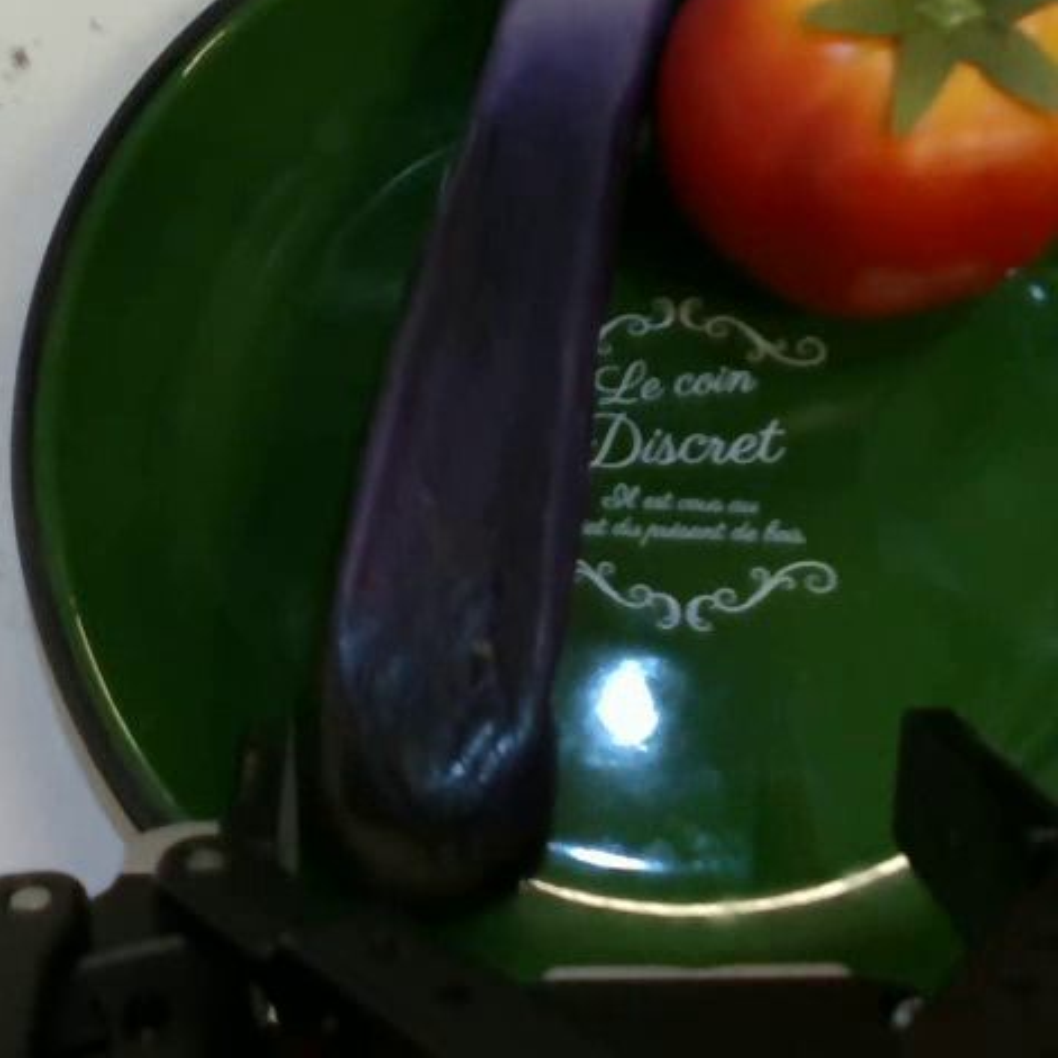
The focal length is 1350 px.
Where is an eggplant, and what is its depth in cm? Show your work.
Location: (486, 495)
Endpoints: (376, 415), (590, 447)
Apparent size = sqrt((590 - 376)^2 + (447 - 415)^2) = 216 px
Physical size: about 3.5 cm
Distance = focal length * physical size / apparent size = 1350 * 3.5 / 216 = 21.9 cm
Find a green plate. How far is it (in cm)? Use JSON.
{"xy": [205, 427], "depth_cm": 25.2}
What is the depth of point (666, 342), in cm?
26.1
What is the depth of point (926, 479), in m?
0.251
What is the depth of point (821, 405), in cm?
25.6
